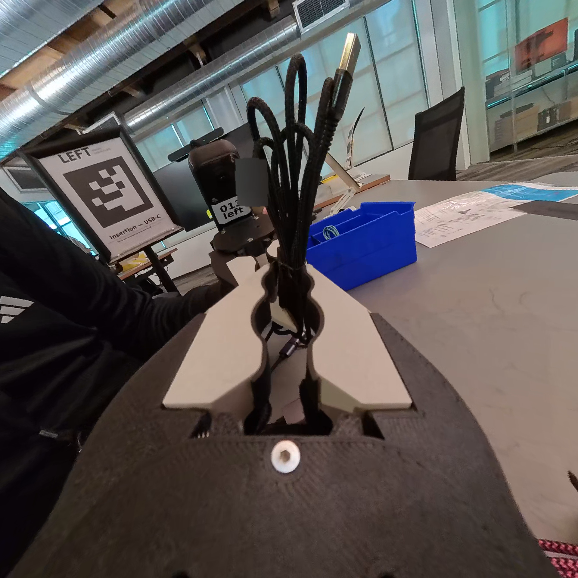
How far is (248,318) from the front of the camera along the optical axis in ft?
0.30

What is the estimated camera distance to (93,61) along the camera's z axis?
8.307ft

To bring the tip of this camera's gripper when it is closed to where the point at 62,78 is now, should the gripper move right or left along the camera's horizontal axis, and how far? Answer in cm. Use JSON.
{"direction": "left", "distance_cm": 243.3}

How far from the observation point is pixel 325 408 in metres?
0.07

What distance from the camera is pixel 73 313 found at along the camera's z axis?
1.076 ft

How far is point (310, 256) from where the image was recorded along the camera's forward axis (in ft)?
1.28

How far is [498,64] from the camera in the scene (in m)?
3.69

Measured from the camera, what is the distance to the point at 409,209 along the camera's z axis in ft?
1.30

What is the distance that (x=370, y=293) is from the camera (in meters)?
0.39

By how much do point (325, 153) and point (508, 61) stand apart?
5.84 metres

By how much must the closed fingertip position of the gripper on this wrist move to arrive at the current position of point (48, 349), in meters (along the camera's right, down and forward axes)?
(-0.272, 0.083, 0.122)

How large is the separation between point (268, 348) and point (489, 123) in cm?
568.4

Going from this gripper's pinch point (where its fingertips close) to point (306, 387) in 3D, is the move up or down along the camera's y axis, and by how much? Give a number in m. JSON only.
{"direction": "down", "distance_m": 0.118}

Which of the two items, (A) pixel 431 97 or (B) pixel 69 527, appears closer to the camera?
(B) pixel 69 527

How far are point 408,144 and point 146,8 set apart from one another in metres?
4.14

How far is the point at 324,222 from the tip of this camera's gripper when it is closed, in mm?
462

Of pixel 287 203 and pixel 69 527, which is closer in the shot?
pixel 69 527

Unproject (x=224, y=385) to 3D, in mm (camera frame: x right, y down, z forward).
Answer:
(-18, 27, 67)

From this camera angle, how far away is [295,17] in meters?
3.35

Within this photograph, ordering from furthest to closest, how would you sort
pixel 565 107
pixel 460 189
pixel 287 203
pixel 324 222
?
1. pixel 565 107
2. pixel 460 189
3. pixel 324 222
4. pixel 287 203

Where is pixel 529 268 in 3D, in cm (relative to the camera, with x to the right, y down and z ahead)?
(29.5, -2.5, 29.8)

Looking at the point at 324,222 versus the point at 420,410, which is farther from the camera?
the point at 324,222

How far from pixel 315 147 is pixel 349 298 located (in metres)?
0.07

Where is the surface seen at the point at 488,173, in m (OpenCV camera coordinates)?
(2.813, -1.631, 3.425)

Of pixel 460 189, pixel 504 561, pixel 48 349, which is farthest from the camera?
pixel 460 189

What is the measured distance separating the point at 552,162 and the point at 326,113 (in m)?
4.22

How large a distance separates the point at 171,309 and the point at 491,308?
0.42m
